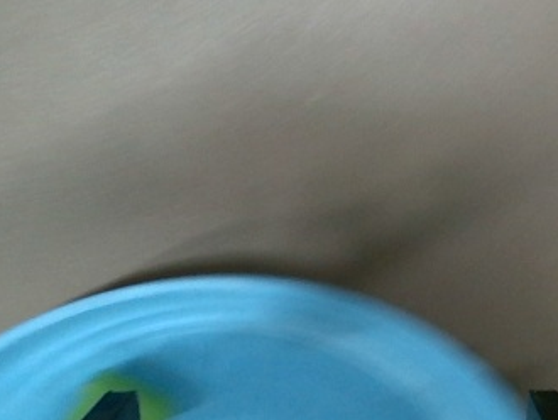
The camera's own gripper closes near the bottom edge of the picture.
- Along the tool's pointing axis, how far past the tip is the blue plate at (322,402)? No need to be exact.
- Approx. 2 centimetres.
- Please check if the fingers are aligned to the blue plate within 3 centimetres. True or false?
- true
